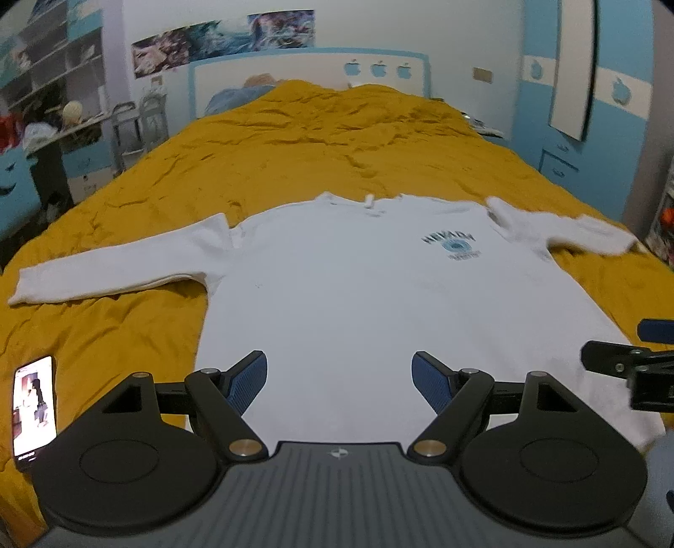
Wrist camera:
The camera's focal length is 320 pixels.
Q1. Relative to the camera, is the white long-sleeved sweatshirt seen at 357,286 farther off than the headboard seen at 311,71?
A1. no

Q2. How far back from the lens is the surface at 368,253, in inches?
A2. 18.2 in

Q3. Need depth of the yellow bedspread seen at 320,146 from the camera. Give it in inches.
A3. 40.8 in

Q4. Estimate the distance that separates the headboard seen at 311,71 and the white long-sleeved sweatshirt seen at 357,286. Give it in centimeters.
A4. 190.1 cm

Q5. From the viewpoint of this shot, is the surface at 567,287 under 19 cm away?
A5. no

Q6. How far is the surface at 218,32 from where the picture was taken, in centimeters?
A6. 146.2 cm

